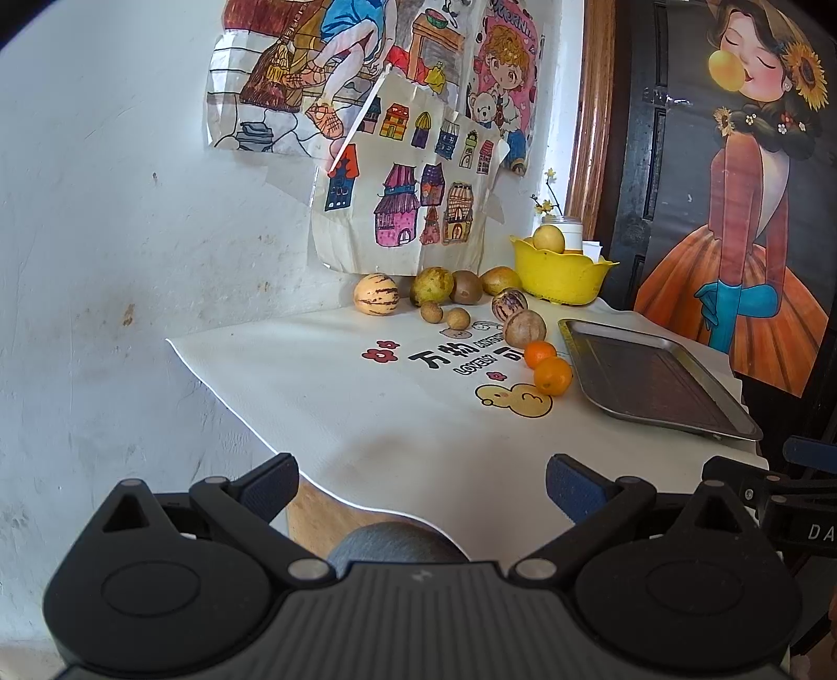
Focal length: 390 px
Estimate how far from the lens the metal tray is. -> It's 39.9 centimetres away.
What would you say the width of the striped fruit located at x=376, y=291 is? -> Maybe 5.2 centimetres.
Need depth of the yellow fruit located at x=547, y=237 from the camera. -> Roughly 61.5 centimetres from the viewpoint.
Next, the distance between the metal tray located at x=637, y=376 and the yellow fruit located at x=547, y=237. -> Best guess: 31.7 centimetres.
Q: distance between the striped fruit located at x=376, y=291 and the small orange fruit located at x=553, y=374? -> 22.2 centimetres or so.
